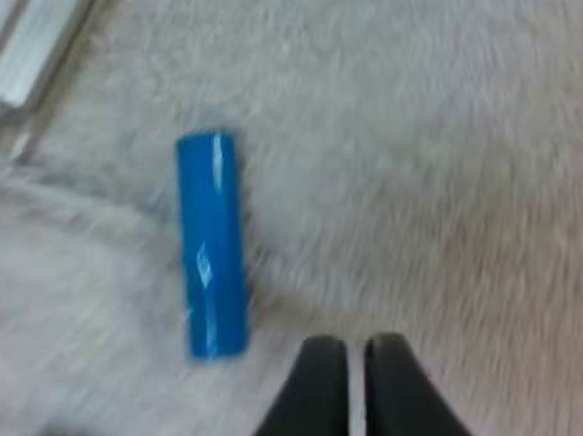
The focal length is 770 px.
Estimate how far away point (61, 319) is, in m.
0.240
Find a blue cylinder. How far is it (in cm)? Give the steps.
Position in the image: (206, 154)
Opposite edges: (203, 132), (221, 357)
Size in the image = √((221 - 203)² + (357 - 132)²) = 226 px
Real size ≈ 6.6 cm
Depth = focal length × real size / size in the image = 770 × 6.6 / 226 = 22.5 cm
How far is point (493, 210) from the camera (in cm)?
24.2
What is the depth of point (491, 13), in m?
0.243
